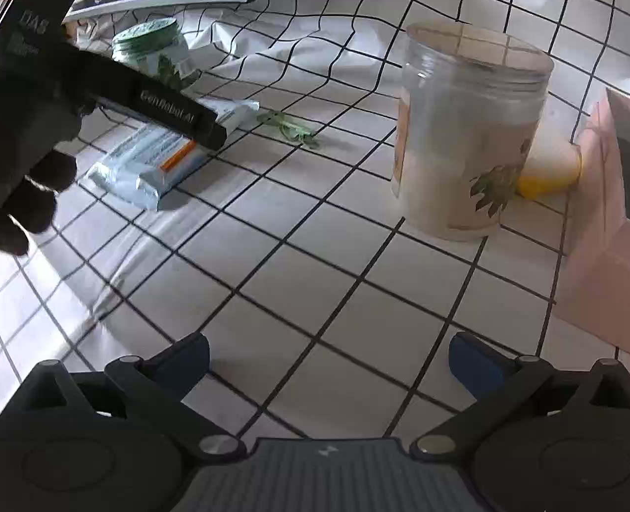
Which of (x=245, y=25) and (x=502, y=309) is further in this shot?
(x=245, y=25)

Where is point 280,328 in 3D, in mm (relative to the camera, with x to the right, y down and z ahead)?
(-17, 36, 182)

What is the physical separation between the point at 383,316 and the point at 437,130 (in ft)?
0.307

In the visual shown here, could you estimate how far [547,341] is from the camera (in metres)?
0.160

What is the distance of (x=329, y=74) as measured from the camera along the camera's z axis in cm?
33.1

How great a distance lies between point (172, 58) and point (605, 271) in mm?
357

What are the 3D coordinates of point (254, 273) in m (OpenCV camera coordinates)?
(-0.034, 0.010, 0.204)

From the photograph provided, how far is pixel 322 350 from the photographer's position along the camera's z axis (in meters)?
0.172

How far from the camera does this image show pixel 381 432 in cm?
14.5

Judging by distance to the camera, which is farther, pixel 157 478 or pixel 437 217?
pixel 437 217

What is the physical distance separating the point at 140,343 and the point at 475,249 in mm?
195

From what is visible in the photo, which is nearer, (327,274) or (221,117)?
(327,274)

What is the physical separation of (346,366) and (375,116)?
0.215 meters

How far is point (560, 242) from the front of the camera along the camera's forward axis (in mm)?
197

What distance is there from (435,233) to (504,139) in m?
0.073

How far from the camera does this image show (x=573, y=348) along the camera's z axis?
0.503 feet

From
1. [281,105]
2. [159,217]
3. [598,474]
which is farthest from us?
[281,105]

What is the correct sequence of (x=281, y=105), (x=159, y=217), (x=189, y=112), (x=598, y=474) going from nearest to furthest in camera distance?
(x=598, y=474) → (x=189, y=112) → (x=159, y=217) → (x=281, y=105)

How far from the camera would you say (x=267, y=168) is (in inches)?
10.22

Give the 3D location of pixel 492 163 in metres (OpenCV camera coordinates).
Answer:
(0.082, -0.043, 0.152)

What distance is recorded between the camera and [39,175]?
0.172 meters

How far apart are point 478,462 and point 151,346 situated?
174mm

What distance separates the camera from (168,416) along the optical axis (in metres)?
0.063
